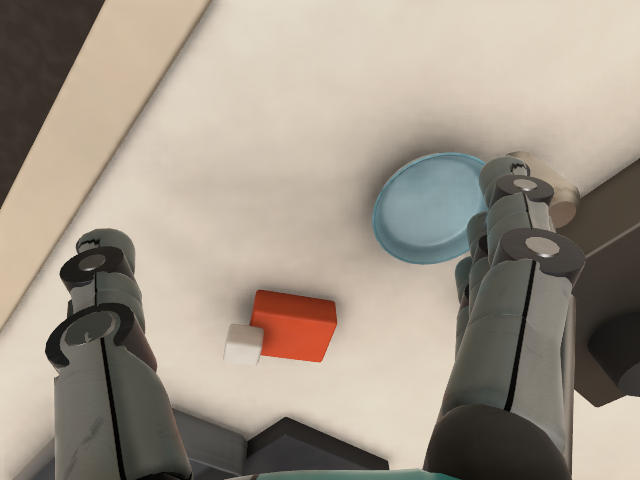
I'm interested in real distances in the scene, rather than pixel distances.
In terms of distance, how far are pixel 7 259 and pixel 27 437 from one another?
0.190 meters

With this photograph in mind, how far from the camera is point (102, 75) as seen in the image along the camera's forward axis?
0.419 ft

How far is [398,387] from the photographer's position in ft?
0.839

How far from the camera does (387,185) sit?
0.477ft

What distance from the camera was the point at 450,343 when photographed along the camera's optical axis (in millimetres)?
230

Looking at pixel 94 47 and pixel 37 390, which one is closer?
pixel 94 47

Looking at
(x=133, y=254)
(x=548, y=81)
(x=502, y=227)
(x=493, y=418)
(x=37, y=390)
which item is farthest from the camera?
(x=37, y=390)

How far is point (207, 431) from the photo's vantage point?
262mm

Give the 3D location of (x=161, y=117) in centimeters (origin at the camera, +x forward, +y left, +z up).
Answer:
(14.2, 6.3, 4.9)

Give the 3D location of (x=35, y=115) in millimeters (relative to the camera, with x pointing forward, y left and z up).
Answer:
(1046, 832, 364)

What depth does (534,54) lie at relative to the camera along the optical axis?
5.27 inches

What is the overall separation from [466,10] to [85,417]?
15.7 cm

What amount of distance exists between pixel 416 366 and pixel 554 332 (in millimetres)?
202

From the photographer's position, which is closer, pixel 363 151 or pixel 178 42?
pixel 178 42

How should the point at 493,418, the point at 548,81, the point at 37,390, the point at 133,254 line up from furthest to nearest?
the point at 37,390 > the point at 548,81 > the point at 133,254 > the point at 493,418

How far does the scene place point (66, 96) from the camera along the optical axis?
0.430 ft

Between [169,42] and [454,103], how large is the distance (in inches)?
4.26

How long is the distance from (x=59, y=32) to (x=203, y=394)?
1.112 m

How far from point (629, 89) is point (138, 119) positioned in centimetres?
19.6

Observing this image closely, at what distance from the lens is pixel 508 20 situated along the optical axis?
12.7cm

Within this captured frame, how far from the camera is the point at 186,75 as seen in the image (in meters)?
0.133

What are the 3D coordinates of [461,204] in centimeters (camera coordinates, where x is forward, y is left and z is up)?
(16.2, -6.4, 1.6)

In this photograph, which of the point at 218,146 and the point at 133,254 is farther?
the point at 218,146
